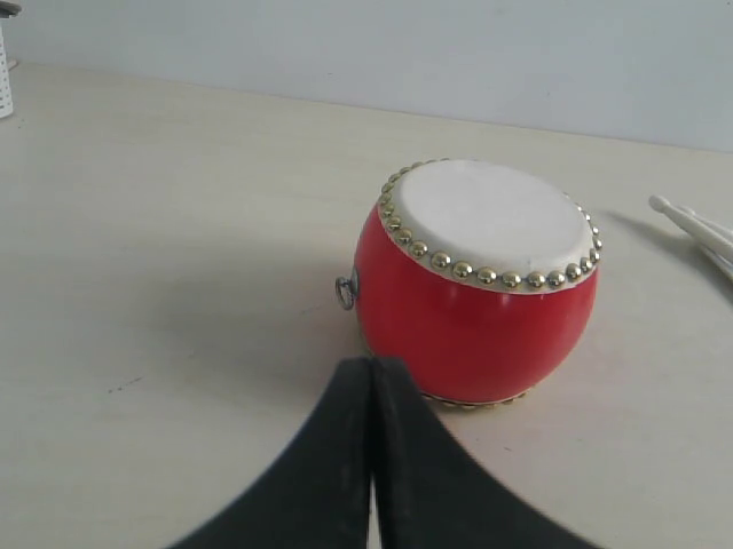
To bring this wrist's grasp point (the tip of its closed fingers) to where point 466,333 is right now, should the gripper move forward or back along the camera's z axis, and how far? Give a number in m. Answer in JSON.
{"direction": "forward", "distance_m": 0.159}

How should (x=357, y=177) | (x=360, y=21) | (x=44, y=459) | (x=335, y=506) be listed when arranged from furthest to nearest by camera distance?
(x=360, y=21) → (x=357, y=177) → (x=44, y=459) → (x=335, y=506)

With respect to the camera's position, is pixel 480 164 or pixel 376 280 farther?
pixel 480 164

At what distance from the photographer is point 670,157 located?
660 mm

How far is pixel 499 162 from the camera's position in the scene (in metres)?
0.594

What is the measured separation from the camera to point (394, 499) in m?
0.070

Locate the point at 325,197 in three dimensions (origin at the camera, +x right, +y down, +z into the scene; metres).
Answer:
(-0.034, -0.045, 0.494)

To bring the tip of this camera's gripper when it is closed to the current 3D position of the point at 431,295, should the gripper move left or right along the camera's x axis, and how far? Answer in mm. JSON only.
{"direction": "right", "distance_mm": 31}

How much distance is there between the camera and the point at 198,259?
405 mm

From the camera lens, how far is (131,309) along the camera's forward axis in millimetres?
356

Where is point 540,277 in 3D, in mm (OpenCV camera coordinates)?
(84, 14, 272)

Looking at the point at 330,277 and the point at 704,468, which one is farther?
the point at 330,277

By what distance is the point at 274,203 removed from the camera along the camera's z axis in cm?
47.6

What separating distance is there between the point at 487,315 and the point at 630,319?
0.195 m

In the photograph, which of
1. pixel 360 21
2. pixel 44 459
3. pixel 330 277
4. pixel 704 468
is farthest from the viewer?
pixel 360 21

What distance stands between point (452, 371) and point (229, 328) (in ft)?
0.473

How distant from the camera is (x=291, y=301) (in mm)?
381

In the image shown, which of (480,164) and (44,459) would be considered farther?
(480,164)

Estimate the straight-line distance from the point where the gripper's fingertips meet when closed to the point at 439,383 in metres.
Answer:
0.195

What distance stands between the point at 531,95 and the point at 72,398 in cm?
55.9

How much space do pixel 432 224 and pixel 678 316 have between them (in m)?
0.250

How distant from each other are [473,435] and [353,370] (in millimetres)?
231

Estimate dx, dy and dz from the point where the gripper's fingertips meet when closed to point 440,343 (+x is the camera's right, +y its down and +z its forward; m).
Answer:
(0.037, 0.016, 0.167)

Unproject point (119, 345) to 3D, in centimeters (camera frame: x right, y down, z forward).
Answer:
(-14.3, 5.7, 33.2)

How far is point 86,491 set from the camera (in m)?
0.263

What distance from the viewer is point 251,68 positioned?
0.639 metres

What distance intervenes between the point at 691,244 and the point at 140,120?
53.2 centimetres
